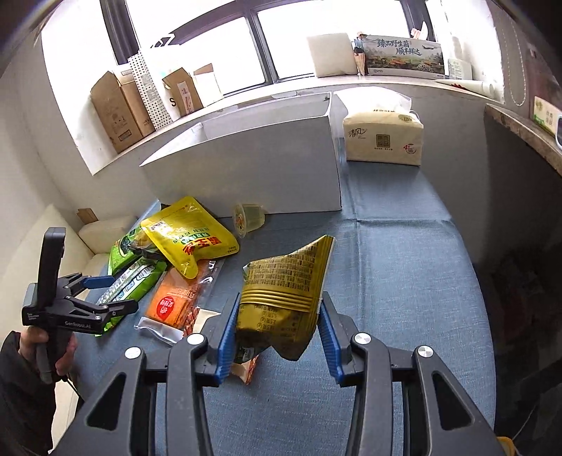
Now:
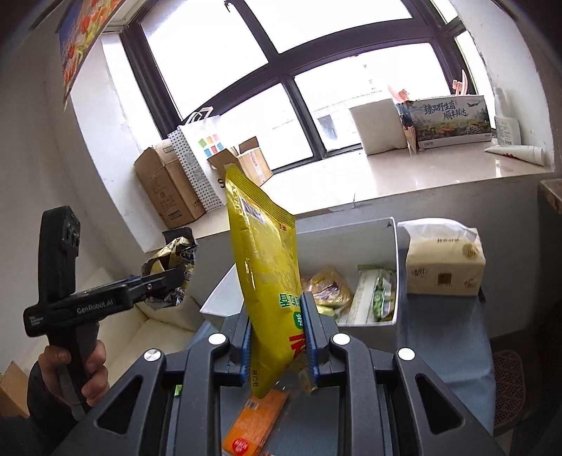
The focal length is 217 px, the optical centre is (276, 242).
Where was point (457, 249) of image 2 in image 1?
[393, 116]
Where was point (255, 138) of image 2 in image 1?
[210, 64]
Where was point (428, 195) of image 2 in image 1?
hidden
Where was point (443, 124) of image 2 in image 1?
[395, 57]
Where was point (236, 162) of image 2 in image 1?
[190, 80]
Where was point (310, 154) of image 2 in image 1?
[262, 80]
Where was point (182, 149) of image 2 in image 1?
[140, 71]
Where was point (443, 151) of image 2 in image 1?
[391, 77]
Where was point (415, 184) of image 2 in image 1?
[356, 82]
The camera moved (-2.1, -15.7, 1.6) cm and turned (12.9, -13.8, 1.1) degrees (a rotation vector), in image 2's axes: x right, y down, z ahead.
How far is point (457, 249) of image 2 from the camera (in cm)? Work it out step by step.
Match in image 1: (393, 116)
Lens distortion: too large to triangulate
Depth by eye ≈ 23.5 cm
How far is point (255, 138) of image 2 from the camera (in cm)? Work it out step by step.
Match in image 1: (210, 64)
Lens distortion: too large to triangulate
Depth by eye ≈ 94.3 cm
